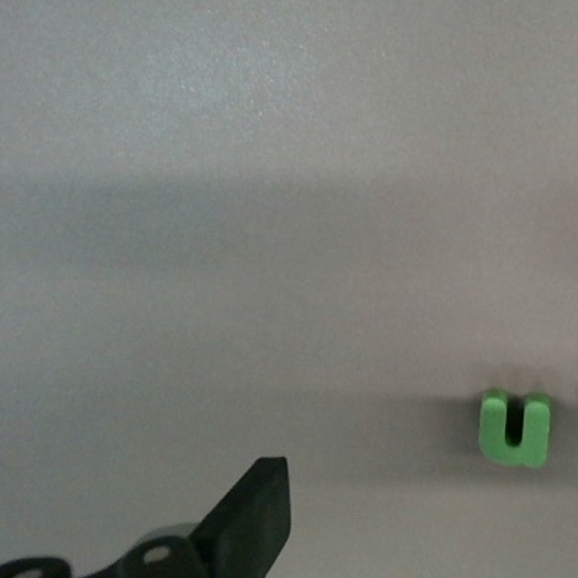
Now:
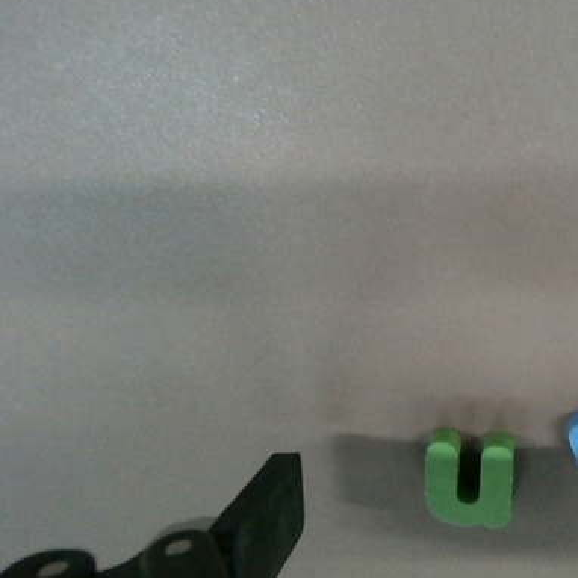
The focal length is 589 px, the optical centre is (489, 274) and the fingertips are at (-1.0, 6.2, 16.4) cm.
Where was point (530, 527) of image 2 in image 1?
[560, 468]
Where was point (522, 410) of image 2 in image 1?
[556, 376]
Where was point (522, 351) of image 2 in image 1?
[558, 329]
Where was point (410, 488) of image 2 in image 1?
[465, 436]
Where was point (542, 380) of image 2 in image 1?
[572, 352]
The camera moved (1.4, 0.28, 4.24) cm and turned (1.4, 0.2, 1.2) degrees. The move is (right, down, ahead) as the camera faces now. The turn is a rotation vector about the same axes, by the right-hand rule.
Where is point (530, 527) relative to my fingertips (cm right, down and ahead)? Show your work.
Same point in image 1: (560, 468)
Lens distortion: small
Without the rotation = (560, 468) rotated by (-1.4, -0.2, -1.2) degrees = (563, 482)
Parallax in y = 482 − 527 = -45 px
Pixels from centre = 482 − 274 = 208 px
Depth = (focal length × move down − pixels from centre × move ahead) / parallax = (589 × 0.28 − 208 × 4.24) / (-45) = (164.92 − 881.92) / (-45) = -717 / (-45) = 15.9 cm
Right of the camera = (x − centre x) × depth / focal length = (530 − 489) × 15.9 / 589 = 1.1 cm
Down from the camera = (y − centre y) × depth / focal length = (527 − 274) × 15.9 / 589 = 6.8 cm
From the fingertips = (right, down, depth) − fingertips = (1.1, 6.8, 15.9) − (-1.0, 6.2, 16.4) = (2.1, 0.6, -0.5) cm
Would closing now pinch that exact spot? maybe
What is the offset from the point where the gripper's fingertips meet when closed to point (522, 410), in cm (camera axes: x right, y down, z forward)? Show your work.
Same point in image 1: (556, 376)
Lens distortion: small
Without the rotation = (556, 376) rotated by (-1.4, -0.2, -1.2) degrees = (556, 389)
Parallax in x = 556 − 522 = 34 px
Pixels from centre = 556 − 489 = 67 px
Depth = (focal length × move right − pixels from centre × move ahead) / parallax = (589 × 1.4 − 67 × 4.24) / 34 = (824.6 − 284.08) / 34 = 540.52 / 34 = 15.9 cm
Right of the camera = (x − centre x) × depth / focal length = (522 − 489) × 15.9 / 589 = 0.9 cm
Down from the camera = (y − centre y) × depth / focal length = (410 − 274) × 15.9 / 589 = 3.7 cm
From the fingertips = (right, down, depth) − fingertips = (0.9, 3.7, 15.9) − (-1.0, 6.2, 16.4) = (1.9, -2.5, -0.5) cm
Would closing now pinch that exact spot? no
